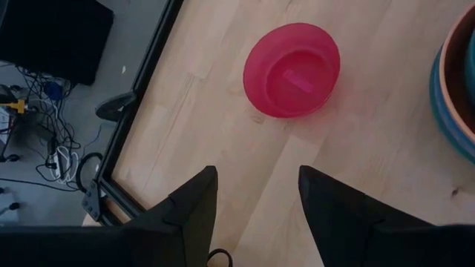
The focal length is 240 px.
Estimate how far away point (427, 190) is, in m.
0.246
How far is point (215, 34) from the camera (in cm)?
40.4
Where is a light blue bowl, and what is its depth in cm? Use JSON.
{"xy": [459, 140], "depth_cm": 17.5}
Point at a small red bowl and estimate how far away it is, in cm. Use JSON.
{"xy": [292, 62], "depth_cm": 32.9}
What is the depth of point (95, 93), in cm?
185.1
